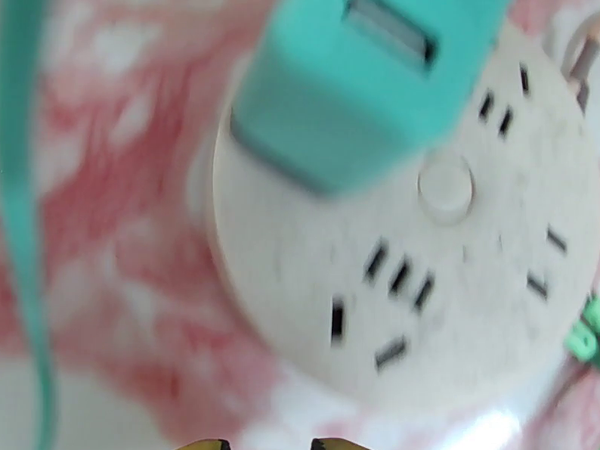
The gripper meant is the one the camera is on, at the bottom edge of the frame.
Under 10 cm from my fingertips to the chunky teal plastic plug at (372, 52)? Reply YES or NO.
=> YES
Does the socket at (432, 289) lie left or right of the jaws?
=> right
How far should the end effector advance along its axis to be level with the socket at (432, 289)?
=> approx. 0.8 in
